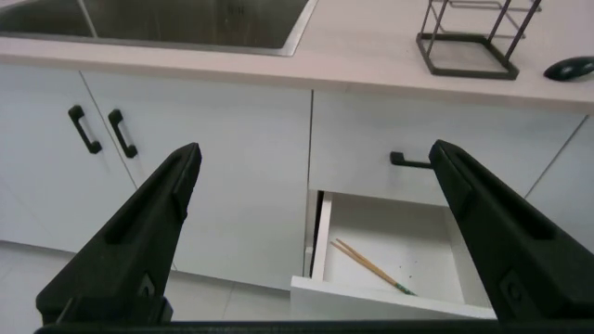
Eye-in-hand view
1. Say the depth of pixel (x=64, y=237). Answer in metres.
0.862m or so.
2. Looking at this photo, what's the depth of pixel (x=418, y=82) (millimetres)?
Around 404mm.
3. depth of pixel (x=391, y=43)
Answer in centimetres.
Close to 51.7cm.
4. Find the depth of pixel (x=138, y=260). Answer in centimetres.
I'd estimate 7.6cm.
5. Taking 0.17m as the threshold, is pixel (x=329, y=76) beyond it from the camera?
Yep
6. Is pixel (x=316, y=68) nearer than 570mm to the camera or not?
Yep
